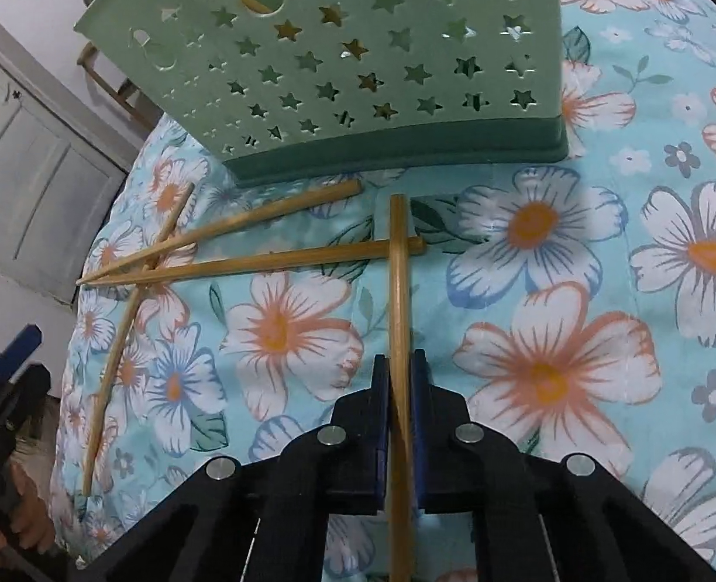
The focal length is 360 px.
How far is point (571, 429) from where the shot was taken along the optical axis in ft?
0.317

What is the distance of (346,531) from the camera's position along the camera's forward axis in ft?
0.376

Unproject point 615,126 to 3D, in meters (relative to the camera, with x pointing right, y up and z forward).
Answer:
(0.116, 0.076, 0.122)

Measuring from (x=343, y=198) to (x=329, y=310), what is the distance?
0.057 m

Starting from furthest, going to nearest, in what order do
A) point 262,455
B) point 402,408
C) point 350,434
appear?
1. point 262,455
2. point 402,408
3. point 350,434

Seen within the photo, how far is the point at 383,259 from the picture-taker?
0.149 m

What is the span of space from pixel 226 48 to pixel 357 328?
0.126 meters

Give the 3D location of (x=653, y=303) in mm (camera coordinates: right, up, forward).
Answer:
(103, -5, 96)

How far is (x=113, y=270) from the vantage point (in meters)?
0.224

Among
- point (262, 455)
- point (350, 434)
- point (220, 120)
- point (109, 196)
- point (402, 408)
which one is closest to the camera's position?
point (350, 434)

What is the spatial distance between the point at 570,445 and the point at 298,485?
0.282ft

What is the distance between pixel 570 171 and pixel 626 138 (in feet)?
0.118

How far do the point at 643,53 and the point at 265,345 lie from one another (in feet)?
0.832

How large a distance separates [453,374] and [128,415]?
0.199 meters

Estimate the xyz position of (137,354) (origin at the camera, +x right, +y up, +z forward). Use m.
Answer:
(-0.143, -0.041, 0.200)

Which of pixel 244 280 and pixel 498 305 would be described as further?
pixel 244 280

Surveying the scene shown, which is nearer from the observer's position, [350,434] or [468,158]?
[350,434]

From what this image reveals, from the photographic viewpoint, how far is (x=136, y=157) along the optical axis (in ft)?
5.062

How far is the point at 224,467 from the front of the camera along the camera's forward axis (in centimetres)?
7.1

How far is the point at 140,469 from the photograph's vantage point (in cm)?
16.9

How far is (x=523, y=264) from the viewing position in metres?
0.123

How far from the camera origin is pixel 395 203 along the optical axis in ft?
0.479

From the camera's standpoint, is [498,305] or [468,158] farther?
[468,158]
